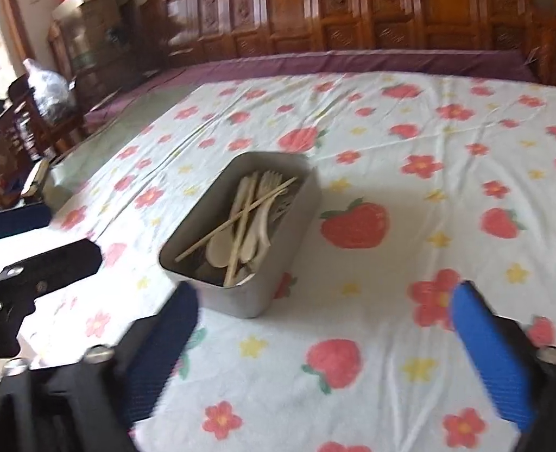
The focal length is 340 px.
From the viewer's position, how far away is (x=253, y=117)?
655 mm

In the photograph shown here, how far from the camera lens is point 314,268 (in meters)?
0.35

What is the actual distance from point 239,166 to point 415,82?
1.436 feet

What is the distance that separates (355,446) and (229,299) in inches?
6.57

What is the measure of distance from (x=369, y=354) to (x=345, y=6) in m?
1.36

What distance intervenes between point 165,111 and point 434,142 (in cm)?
69.3

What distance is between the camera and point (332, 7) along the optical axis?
1.18 metres

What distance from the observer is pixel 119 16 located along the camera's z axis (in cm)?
164.4

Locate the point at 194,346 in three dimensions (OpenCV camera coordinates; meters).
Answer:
(-0.085, 0.120, 0.312)

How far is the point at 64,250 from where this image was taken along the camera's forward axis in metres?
0.13

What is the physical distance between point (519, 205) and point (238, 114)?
559 mm

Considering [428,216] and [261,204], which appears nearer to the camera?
[428,216]

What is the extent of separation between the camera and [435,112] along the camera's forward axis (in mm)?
512

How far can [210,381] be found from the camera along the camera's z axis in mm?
282

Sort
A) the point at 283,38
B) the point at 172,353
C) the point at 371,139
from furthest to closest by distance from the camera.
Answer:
the point at 283,38, the point at 371,139, the point at 172,353

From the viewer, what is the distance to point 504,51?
91.6 centimetres

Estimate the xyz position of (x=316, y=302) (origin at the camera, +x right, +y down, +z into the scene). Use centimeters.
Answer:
(3.6, 7.5, 31.7)

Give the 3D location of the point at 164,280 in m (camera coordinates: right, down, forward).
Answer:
(-0.139, 0.067, 0.388)

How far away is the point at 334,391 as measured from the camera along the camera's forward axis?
9.78 inches

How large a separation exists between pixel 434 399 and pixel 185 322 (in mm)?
214

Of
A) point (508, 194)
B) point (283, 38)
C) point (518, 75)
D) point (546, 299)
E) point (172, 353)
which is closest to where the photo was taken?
point (172, 353)

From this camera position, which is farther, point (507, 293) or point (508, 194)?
point (508, 194)

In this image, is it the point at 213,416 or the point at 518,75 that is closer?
the point at 213,416
